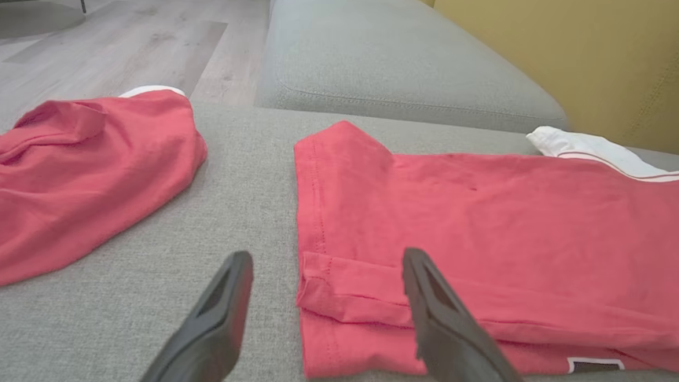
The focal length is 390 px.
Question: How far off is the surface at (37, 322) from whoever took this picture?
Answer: around 7.3 in

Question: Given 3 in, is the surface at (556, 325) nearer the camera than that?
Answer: no

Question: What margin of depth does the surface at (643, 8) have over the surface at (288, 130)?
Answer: around 9.8 in

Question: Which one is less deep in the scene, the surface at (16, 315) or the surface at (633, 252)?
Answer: the surface at (16, 315)

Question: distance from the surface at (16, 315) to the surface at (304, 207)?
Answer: around 6.9 in

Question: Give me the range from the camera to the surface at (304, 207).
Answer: around 10.4 in

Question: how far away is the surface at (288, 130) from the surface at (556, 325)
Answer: around 11.6 in

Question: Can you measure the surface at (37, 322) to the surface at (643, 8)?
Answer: around 34.8 in

